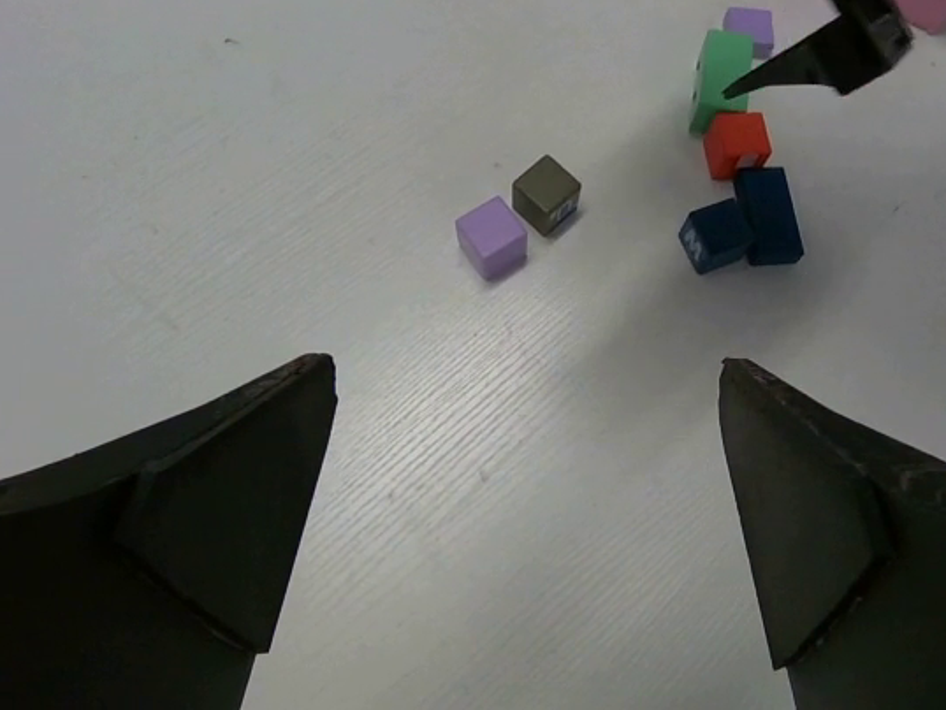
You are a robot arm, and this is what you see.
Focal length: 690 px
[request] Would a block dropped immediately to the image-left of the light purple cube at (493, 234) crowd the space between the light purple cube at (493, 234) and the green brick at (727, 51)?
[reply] no
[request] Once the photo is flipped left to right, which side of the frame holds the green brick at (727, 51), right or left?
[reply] left
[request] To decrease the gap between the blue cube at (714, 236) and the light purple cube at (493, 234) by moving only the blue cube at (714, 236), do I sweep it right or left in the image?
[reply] left
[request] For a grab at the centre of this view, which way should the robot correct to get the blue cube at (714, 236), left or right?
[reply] right
